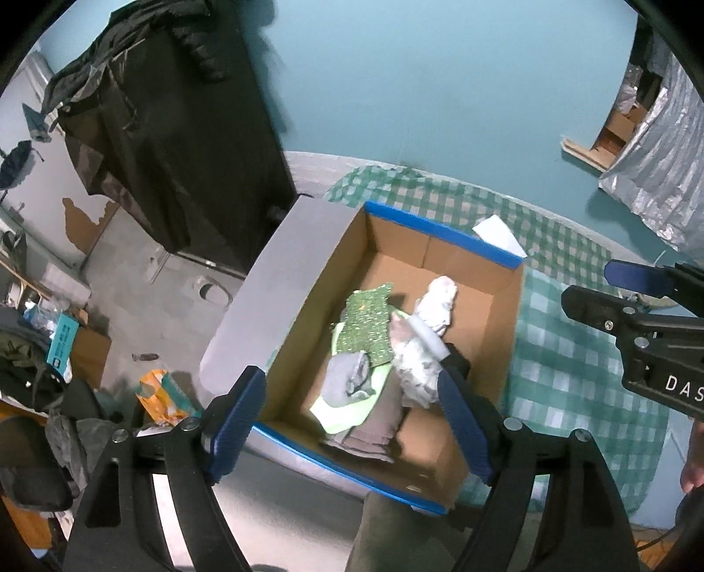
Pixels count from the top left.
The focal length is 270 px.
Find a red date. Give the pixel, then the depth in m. I don't see the red date anywhere in the frame.
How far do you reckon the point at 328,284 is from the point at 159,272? I'd say 1.503 metres.
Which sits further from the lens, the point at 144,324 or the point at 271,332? Farther: the point at 144,324
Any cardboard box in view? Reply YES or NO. YES.
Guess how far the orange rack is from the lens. I can't answer that: there isn't an orange rack in the photo.
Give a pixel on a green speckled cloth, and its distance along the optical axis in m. 368,326, 0.313 metres
